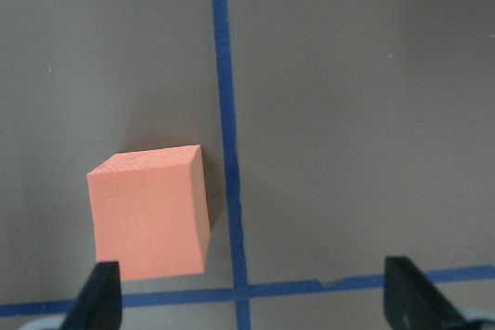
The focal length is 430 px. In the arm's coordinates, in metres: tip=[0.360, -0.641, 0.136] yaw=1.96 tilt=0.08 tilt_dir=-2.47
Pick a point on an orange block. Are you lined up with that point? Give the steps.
Orange block: at (147, 193)
Where the gripper would land: (241, 192)
Offset right in the picture ≈ -0.052 m
Offset up in the picture ≈ 0.014 m
Picture right, in the arm's axes = (cos(yaw), sin(yaw)) = (cos(1.96), sin(1.96)) = (-0.379, 0.925)
Picture up, in the arm's axes = (-sin(yaw), cos(yaw)) = (-0.925, -0.379)
Move = offset right × picture right + offset up × picture up = -0.052 × (-0.379, 0.925) + 0.014 × (-0.925, -0.379) = (0.007, -0.053) m
Target = tip + move = (0.360, -0.641) + (0.007, -0.053) = (0.367, -0.694) m
Distance to move = √(0.007² + (-0.053)²) = 0.053 m
Lined up (within 0.02 m)? 0.053 ≥ 0.02, so no
